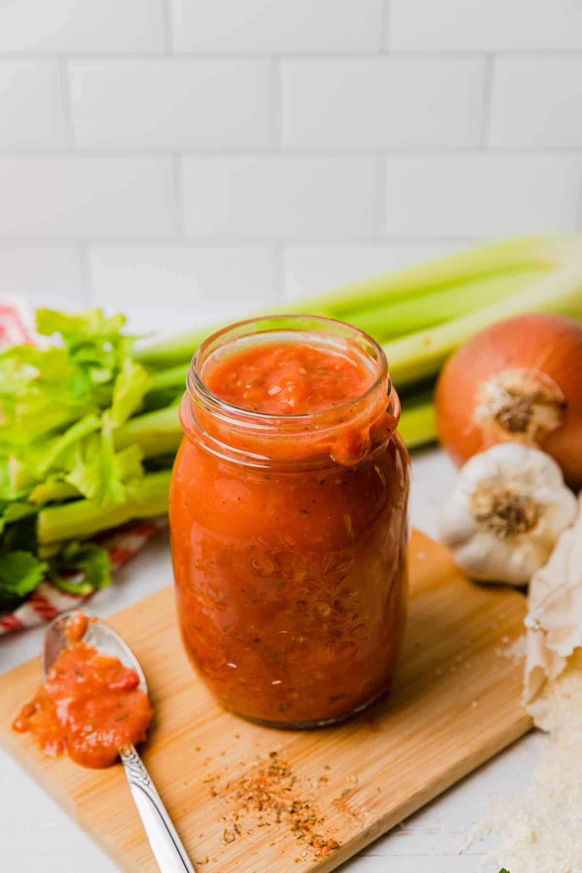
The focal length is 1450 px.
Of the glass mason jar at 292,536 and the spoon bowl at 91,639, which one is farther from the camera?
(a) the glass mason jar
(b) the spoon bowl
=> b
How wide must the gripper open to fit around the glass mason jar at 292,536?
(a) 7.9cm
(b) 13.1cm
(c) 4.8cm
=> a
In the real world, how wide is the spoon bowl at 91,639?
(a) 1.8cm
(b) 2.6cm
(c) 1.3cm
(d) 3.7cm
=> d
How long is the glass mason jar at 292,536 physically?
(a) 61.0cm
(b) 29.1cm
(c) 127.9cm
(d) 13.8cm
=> d
